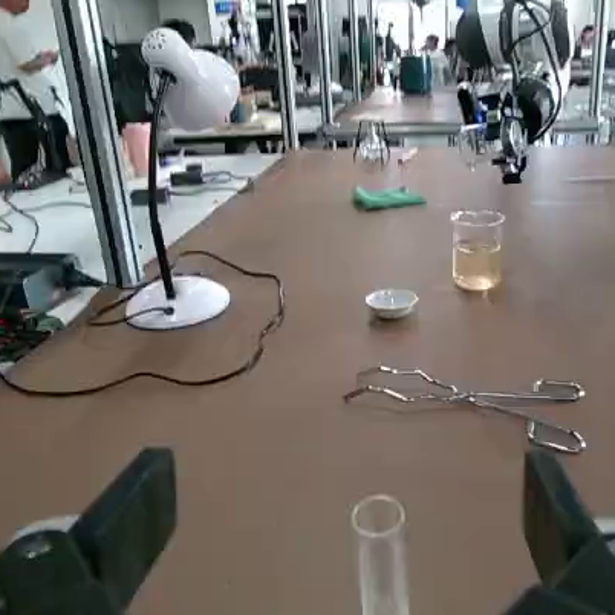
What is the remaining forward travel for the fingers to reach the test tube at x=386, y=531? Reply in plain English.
To be level with the test tube at x=386, y=531, the gripper must still advance 0.165 meters.
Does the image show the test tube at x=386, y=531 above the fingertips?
No.
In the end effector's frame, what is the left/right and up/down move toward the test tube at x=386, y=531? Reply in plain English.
The alignment correction needed for the test tube at x=386, y=531 in gripper coordinates is 0.005 meters to the right and 0.122 meters down.
